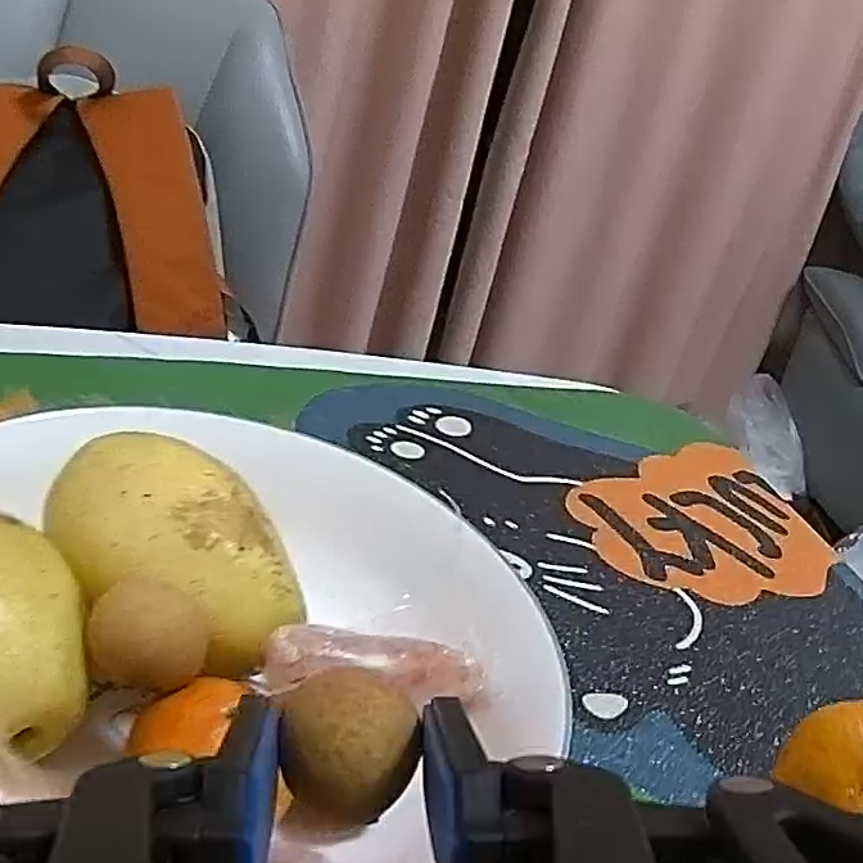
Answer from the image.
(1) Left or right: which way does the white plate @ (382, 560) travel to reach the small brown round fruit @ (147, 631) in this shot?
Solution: left
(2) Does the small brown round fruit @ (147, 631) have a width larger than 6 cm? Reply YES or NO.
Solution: NO
